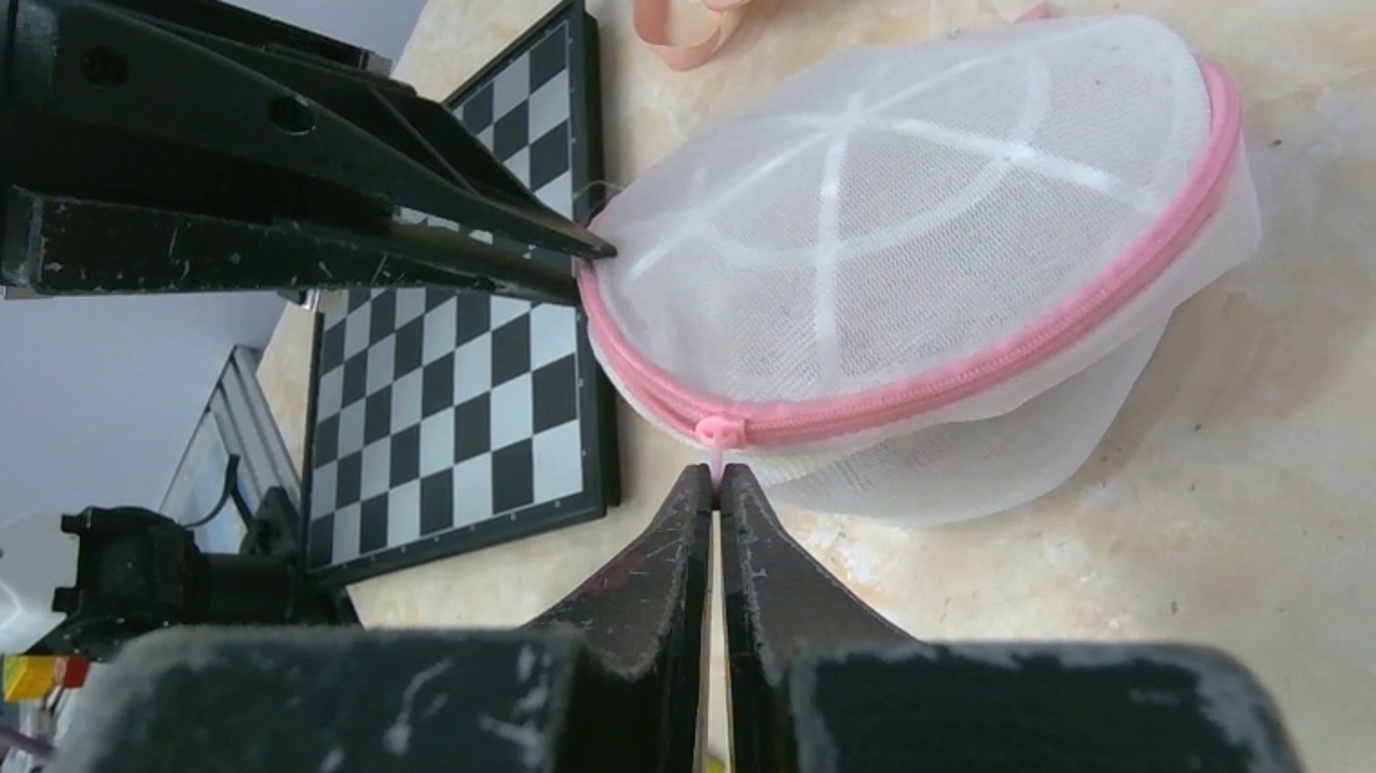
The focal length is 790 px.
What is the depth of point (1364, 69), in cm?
22.8
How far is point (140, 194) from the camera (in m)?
0.17
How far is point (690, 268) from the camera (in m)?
0.19
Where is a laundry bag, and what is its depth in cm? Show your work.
Location: (918, 245)
Edges: (591, 340), (1259, 221)
Apparent size = √((1259 − 591)² + (340 − 221)²) = 679 px
Actual size ≈ 15.1 cm
Distance = focal length × actual size / apparent size = 790 × 15.1 / 679 = 17.6 cm
